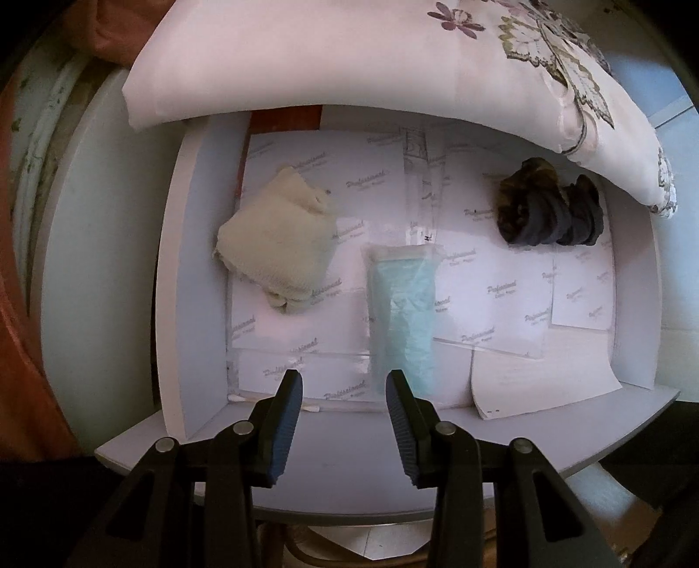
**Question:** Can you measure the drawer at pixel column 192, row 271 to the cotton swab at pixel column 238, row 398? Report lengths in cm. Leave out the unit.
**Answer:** 10.9

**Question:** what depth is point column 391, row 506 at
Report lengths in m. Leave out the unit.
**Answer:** 0.091

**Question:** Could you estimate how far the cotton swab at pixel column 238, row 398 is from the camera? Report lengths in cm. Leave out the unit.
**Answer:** 19.6

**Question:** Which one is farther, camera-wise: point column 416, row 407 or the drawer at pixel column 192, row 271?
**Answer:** drawer at pixel column 192, row 271

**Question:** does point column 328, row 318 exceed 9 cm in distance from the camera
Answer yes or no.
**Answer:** yes

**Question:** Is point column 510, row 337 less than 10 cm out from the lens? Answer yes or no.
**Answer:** no

